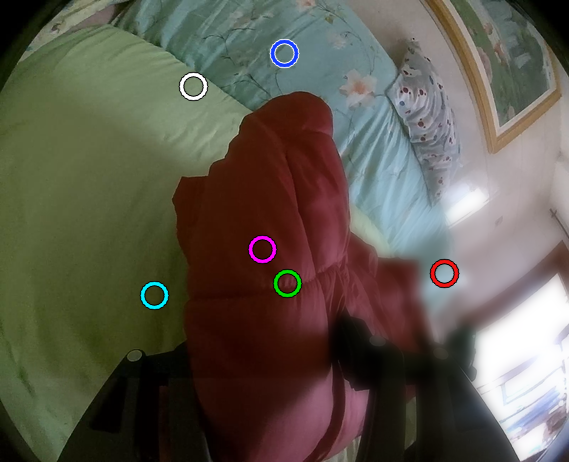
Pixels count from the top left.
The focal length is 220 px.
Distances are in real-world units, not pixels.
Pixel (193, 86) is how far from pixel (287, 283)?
~418mm

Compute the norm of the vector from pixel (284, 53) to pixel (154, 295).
~465mm

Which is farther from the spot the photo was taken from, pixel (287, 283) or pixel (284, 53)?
Pixel (284, 53)

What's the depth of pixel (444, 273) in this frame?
~1126mm

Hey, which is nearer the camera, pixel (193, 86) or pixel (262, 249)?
Pixel (262, 249)

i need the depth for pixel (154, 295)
~149mm

